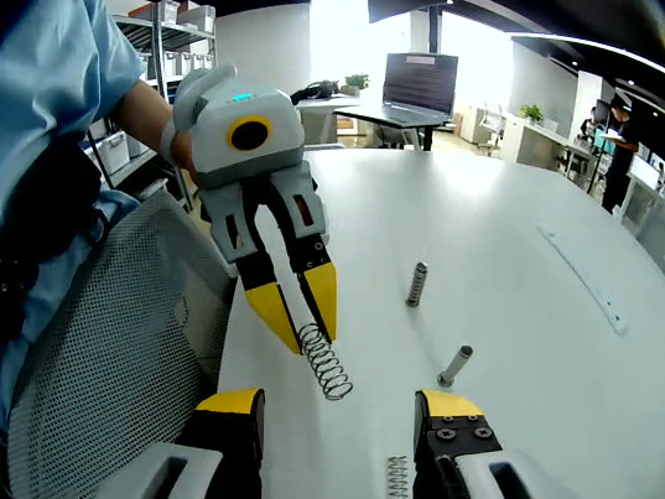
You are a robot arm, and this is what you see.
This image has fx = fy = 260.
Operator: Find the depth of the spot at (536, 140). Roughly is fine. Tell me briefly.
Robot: Close to 2513 mm.
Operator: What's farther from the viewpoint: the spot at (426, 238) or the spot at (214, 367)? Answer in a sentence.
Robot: I'd go with the spot at (426, 238).
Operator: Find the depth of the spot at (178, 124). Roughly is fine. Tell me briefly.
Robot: Maybe 137 mm.
